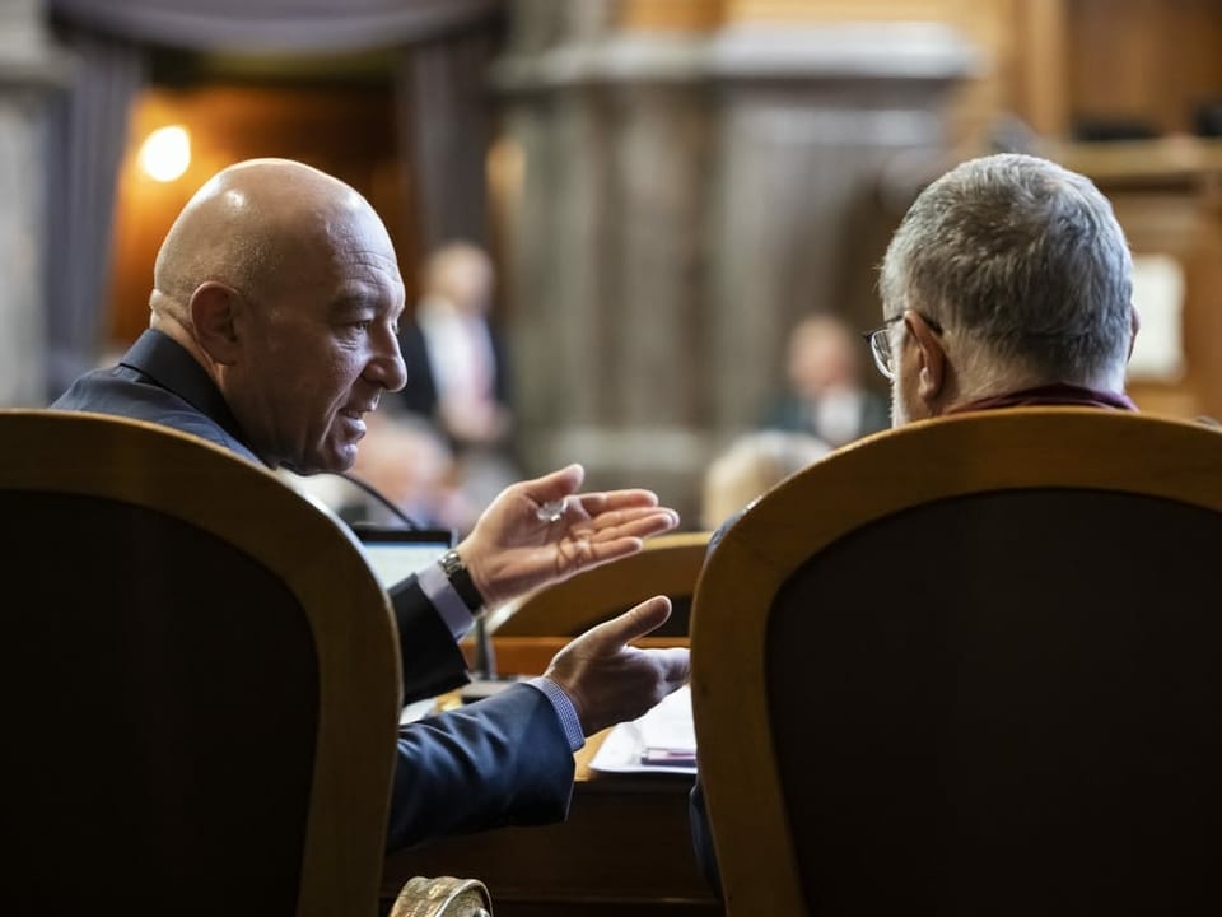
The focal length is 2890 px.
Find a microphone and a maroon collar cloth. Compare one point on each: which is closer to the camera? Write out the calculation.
Microphone: at (480, 622), depth ≈ 300.6 cm
Maroon collar cloth: at (1052, 399), depth ≈ 248.9 cm
Compare the depths: 248.9 < 300.6
Closer: maroon collar cloth
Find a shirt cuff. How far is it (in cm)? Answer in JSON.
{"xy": [446, 600], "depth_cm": 272.0}
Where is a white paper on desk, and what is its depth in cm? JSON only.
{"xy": [651, 736], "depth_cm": 264.1}
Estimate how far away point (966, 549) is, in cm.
212.3
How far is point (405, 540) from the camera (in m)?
3.051
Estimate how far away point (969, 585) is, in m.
2.127
